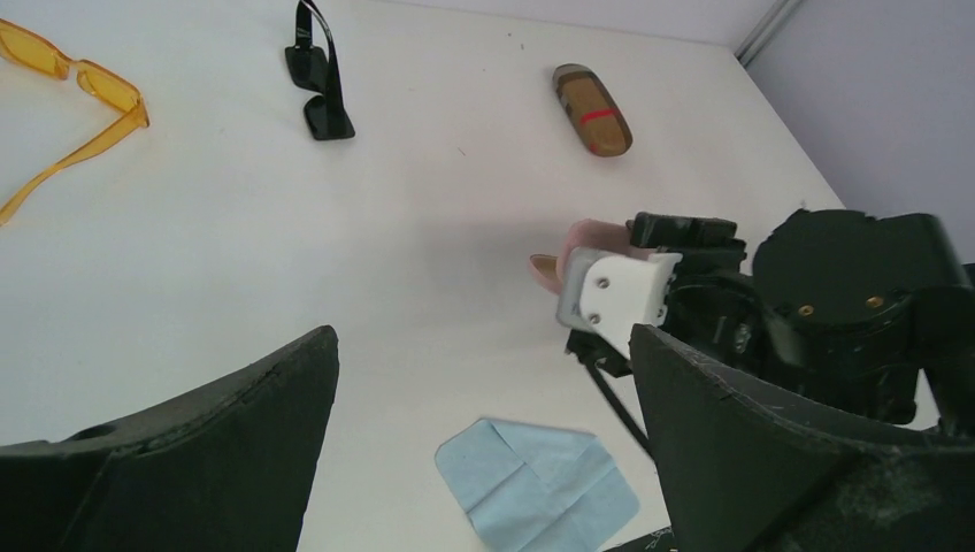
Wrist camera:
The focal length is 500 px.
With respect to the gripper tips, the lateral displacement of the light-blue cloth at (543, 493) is 44 mm right.
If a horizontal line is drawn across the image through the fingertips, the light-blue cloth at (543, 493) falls below it.
